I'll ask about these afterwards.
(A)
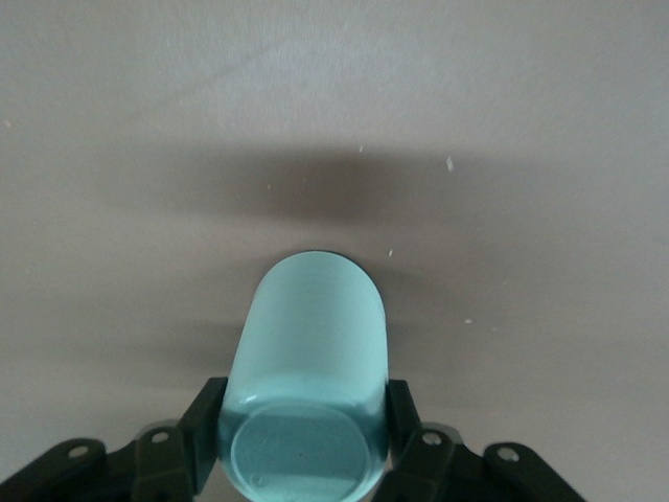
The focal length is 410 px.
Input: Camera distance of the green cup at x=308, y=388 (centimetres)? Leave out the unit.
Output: 12.7
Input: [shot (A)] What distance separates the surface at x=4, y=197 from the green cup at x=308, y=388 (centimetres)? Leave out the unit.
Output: 17.6
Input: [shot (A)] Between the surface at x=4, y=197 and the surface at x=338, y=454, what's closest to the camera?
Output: surface at x=338, y=454
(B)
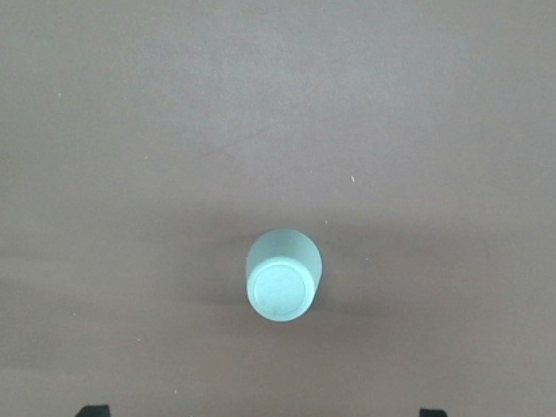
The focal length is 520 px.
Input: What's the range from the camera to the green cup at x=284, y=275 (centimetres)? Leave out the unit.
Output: 42.8
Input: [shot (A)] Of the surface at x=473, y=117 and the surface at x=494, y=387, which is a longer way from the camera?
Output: surface at x=494, y=387
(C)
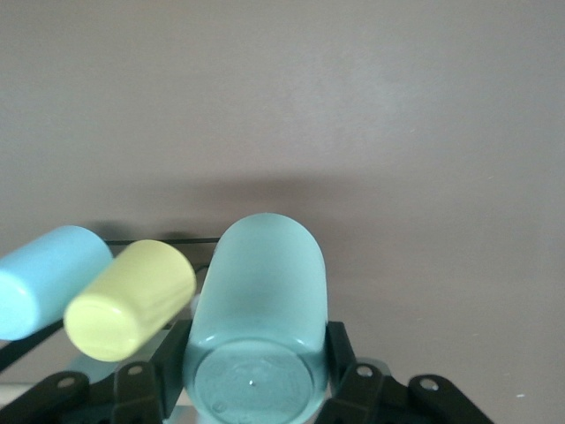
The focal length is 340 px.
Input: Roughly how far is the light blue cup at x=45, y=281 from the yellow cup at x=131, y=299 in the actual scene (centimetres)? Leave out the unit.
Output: 7.3
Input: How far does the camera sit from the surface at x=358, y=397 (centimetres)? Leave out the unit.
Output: 10.0
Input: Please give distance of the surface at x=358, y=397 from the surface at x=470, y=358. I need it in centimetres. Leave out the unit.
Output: 38.5
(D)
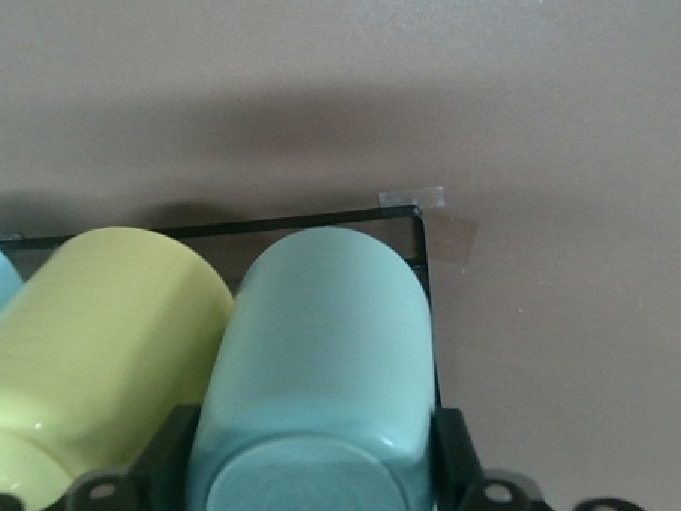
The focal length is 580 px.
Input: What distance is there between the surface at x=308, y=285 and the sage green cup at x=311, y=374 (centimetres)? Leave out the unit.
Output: 4.0
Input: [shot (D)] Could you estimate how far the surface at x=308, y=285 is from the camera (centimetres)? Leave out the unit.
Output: 17.5
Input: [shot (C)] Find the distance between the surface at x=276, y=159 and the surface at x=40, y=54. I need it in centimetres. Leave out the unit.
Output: 27.4
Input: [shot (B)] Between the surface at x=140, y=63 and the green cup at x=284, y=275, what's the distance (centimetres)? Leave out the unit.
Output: 24.1
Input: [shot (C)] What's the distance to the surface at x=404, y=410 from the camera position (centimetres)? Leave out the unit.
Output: 10.2
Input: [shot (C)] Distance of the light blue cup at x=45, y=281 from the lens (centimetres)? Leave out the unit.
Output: 25.6
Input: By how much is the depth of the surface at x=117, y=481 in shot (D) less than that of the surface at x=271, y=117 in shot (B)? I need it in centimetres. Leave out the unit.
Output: 37.8
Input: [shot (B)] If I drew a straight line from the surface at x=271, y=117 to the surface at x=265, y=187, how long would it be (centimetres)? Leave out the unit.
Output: 6.6
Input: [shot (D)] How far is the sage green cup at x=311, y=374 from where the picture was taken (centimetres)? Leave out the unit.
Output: 14.0
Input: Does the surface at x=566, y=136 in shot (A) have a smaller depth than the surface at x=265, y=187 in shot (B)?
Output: yes
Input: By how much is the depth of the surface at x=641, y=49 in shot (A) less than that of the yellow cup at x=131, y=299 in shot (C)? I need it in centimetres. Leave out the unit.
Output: 7.7
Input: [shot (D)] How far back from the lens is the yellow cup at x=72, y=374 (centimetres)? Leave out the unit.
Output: 14.9
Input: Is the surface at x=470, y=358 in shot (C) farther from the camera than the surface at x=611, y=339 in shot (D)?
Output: yes
